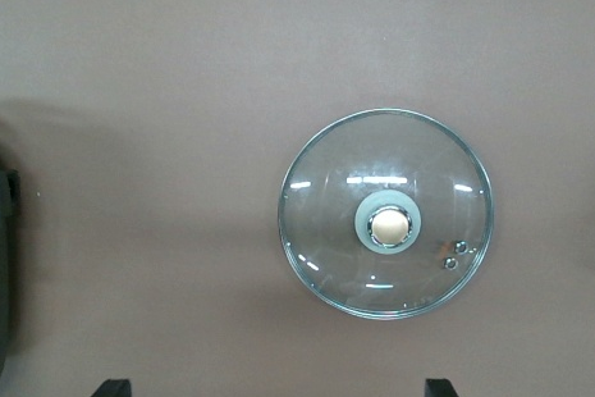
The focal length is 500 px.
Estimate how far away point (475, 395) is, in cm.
57.8
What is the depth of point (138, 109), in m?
0.553
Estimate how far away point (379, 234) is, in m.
0.504
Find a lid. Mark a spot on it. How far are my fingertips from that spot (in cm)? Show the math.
Where the fingertips would meet: at (279, 390), depth ≈ 16.4 cm
Lid: at (385, 204), depth ≈ 51.3 cm
Forward = object depth - fingertip depth = 51.3 - 16.4 = 34.9 cm
Right of the fingertips ≈ 8.7 cm
Down from the fingertips ≈ -6.1 cm
Total distance = sqrt(forward^2 + right^2 + down^2) = sqrt(34.9^2 + 8.7^2 + (-6.1)^2) = 36.5 cm
